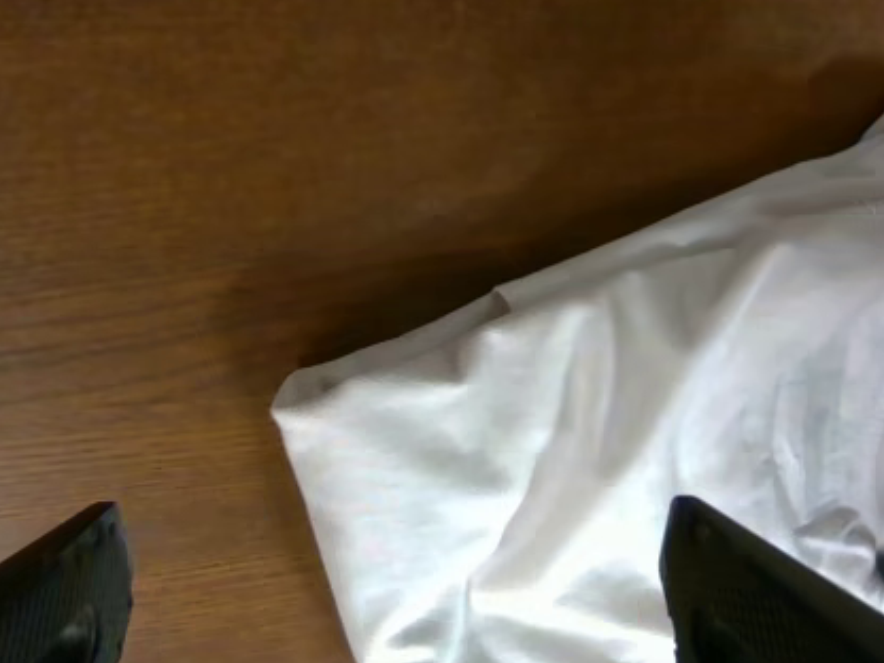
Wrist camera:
In this picture, the white fabric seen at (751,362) is left of the gripper or right?
right
What forward advance puts the fingertips level with the white fabric in centimetres? Round it.
11 cm
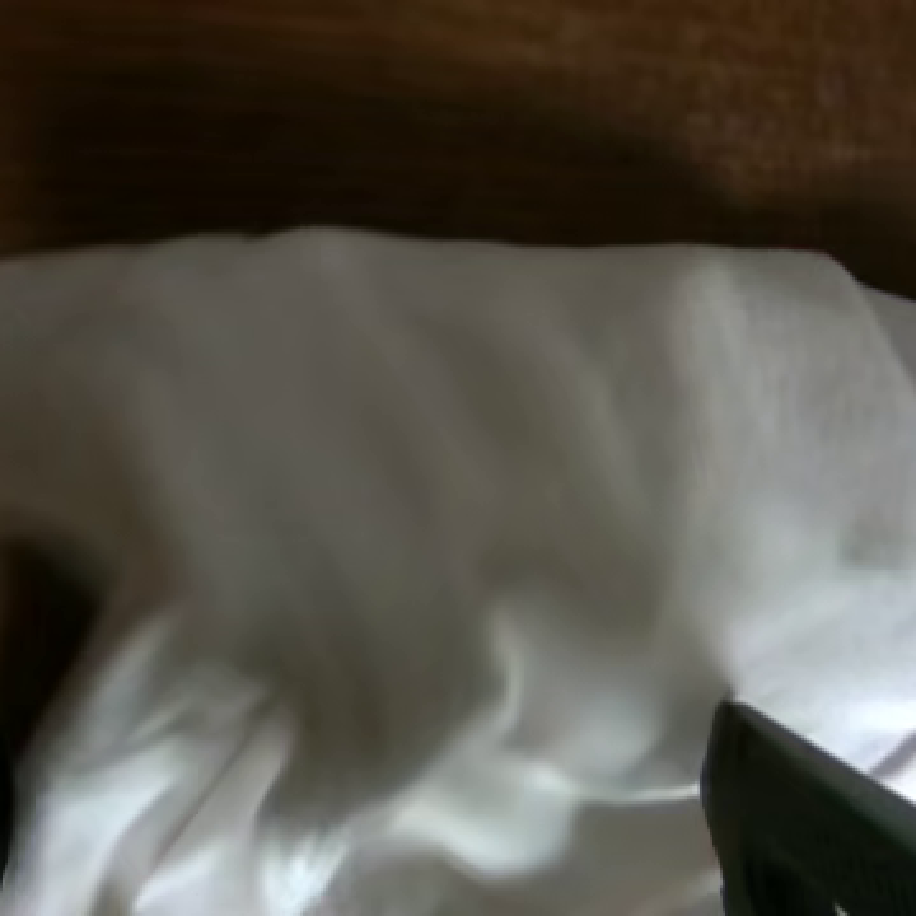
In this picture, the white fabric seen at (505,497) is left of the gripper or right?
right
What forward advance puts the fingertips level with the white fabric in centimetres? Round it.
1 cm
